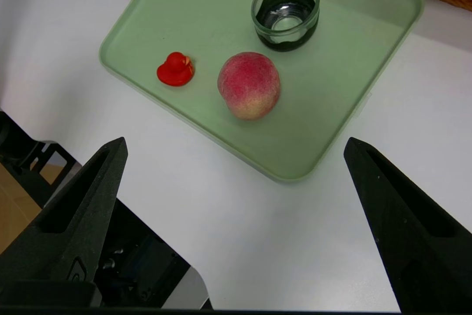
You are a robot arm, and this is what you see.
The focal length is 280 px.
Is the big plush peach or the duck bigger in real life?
the big plush peach

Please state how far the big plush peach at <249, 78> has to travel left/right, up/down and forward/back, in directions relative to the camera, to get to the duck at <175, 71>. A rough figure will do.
left 0.09 m / up 0.03 m / forward 0.08 m

